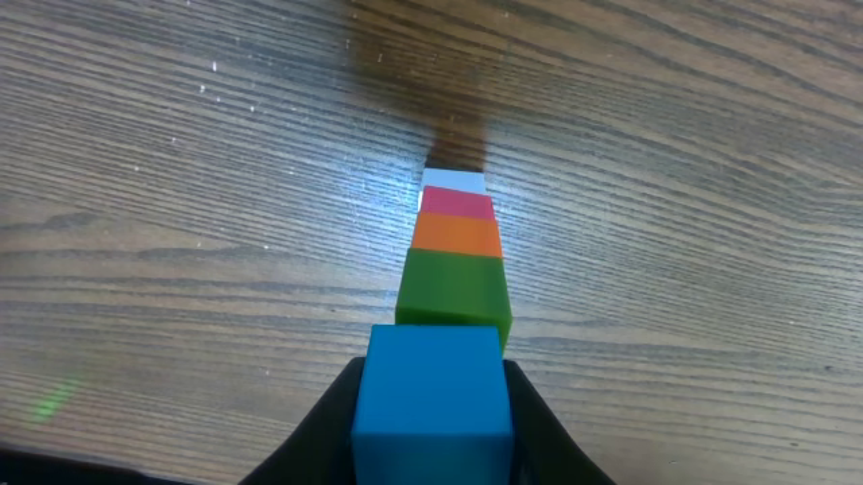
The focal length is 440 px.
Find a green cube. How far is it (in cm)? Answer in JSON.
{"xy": [456, 291], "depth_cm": 10.4}
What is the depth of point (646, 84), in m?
0.168
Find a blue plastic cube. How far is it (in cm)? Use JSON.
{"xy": [432, 384], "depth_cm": 7.8}
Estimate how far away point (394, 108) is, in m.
0.177
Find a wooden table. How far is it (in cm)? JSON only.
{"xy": [202, 202], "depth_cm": 20.0}
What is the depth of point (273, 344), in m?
0.238
